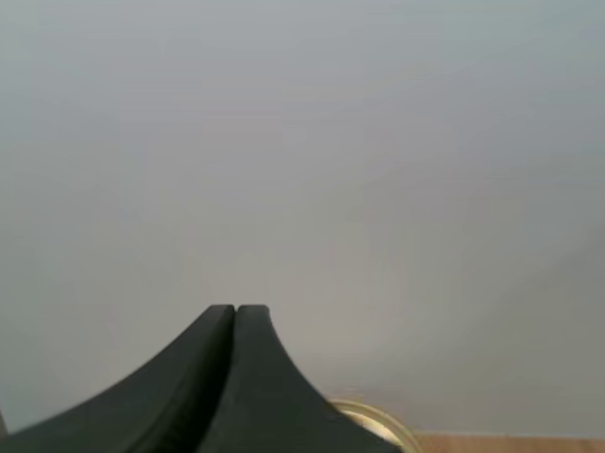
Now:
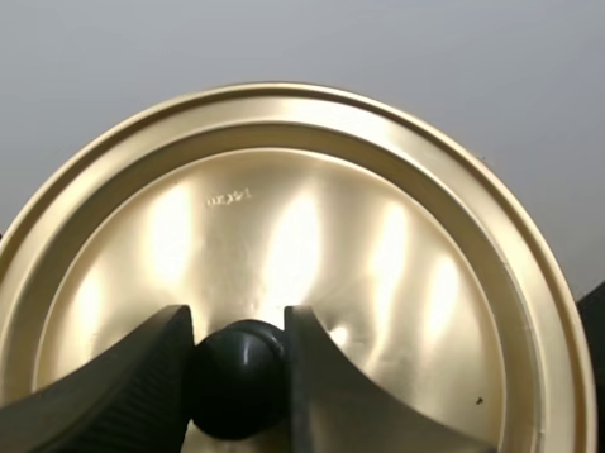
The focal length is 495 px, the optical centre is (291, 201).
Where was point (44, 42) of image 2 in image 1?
out of view
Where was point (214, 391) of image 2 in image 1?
moved
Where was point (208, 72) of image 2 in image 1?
out of view
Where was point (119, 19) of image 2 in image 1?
out of view
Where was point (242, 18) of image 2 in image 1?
out of view
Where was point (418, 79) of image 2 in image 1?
out of view
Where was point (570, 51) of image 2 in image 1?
out of view
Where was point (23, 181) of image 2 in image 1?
out of view
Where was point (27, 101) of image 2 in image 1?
out of view
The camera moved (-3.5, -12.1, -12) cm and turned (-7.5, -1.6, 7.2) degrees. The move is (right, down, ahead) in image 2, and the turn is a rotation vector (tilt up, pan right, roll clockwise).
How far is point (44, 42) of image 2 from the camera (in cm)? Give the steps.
Same point in image 1: out of view, so can't triangulate
Depth ≈ 47.4 cm
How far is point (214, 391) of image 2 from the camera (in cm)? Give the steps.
Same point in image 1: it moved, so can't triangulate
Depth ≈ 11.6 cm
